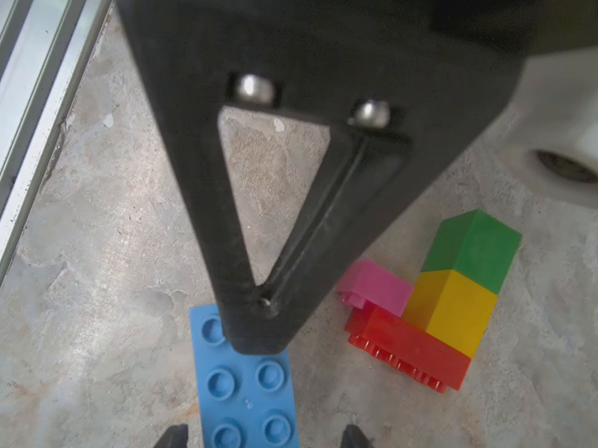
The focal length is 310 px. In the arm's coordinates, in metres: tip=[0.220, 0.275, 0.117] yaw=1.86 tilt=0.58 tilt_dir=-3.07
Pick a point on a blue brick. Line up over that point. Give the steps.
Blue brick: at (248, 409)
Where the gripper would land: (263, 436)
Error right in the picture ≈ -0.005 m
Error up in the picture ≈ 0.007 m
Picture right, in the arm's axes = (cos(yaw), sin(yaw)) = (cos(1.86), sin(1.86)) = (-0.285, 0.958)
Picture up, in the arm's axes = (-sin(yaw), cos(yaw)) = (-0.958, -0.285)
Move = error right × picture right + error up × picture up = -0.005 × (-0.285, 0.958) + 0.007 × (-0.958, -0.285) = (-0.005, -0.007) m
Target = tip + move = (0.220, 0.275) + (-0.005, -0.007) = (0.215, 0.268) m
Distance to move = √((-0.005)² + (-0.007)²) = 0.009 m
Lined up before moving (within 0.02 m)? 0.009 < 0.02, so yes
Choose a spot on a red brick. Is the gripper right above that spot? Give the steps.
Red brick: at (405, 351)
Where the gripper would land: (263, 436)
Error right in the picture ≈ 0.093 m
Error up in the picture ≈ 0.011 m
Picture right, in the arm's axes = (cos(yaw), sin(yaw)) = (cos(1.86), sin(1.86)) = (-0.285, 0.958)
Picture up, in the arm's axes = (-sin(yaw), cos(yaw)) = (-0.958, -0.285)
Move = error right × picture right + error up × picture up = 0.093 × (-0.285, 0.958) + 0.011 × (-0.958, -0.285) = (-0.037, 0.086) m
Target = tip + move = (0.220, 0.275) + (-0.037, 0.086) = (0.183, 0.361) m
Distance to move = √((-0.037)² + 0.086²) = 0.094 m
Lined up (within 0.02 m)? 0.094 ≥ 0.02, so no
